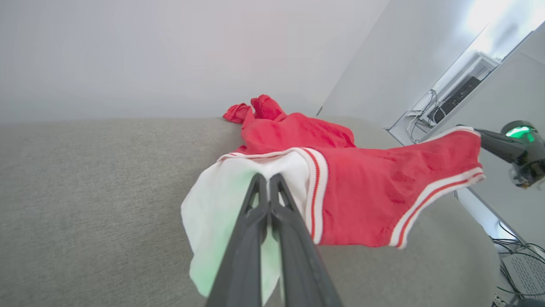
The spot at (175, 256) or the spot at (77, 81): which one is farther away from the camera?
the spot at (77, 81)
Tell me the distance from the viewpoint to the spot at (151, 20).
32.0 cm
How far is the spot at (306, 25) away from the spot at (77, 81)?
46.1 cm
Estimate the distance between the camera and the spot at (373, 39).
72.4 cm
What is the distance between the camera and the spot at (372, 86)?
94.1 cm
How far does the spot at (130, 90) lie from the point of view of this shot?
38.4 cm
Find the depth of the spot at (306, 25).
48.6 cm
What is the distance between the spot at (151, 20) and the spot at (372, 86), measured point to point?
88.9 cm
